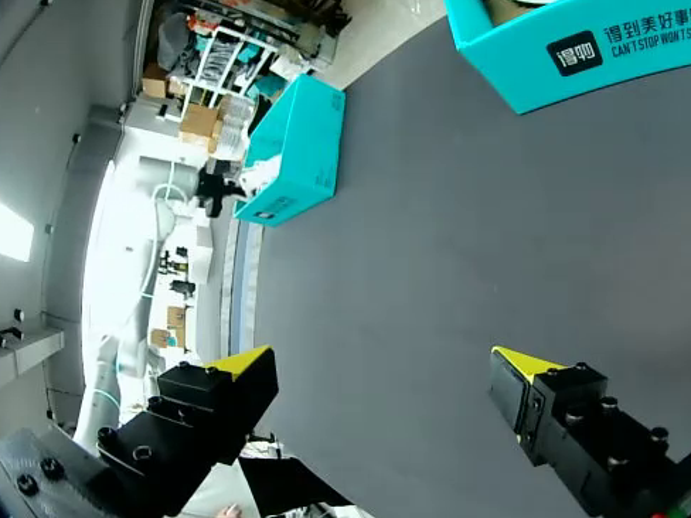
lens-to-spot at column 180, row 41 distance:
90 inches
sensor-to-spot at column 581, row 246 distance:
9 inches
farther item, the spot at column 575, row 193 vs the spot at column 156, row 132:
the spot at column 156, row 132
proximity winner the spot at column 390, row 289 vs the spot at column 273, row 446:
the spot at column 390, row 289
